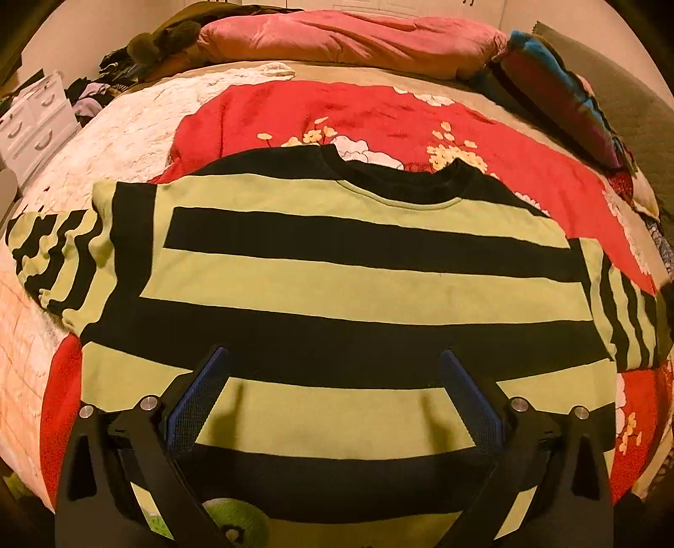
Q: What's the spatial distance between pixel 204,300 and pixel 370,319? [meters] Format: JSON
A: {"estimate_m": 0.104}
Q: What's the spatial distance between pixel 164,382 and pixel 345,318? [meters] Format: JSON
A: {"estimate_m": 0.116}
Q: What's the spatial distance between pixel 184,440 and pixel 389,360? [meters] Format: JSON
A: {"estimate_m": 0.114}
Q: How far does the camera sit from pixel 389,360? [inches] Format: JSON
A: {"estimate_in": 5.6}
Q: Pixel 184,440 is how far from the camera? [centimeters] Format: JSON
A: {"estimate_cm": 6.2}
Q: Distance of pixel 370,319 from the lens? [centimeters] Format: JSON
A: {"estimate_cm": 15.5}
